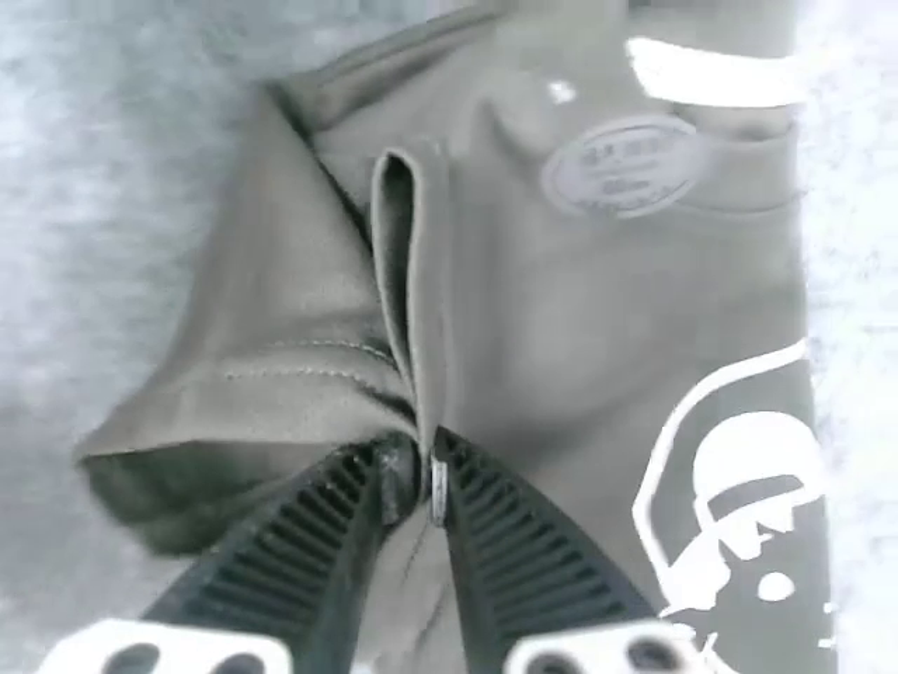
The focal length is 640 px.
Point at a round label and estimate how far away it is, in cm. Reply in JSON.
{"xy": [618, 164], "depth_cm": 16.3}
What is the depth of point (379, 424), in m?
0.142
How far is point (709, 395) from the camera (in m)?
0.184
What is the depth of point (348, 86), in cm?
15.1
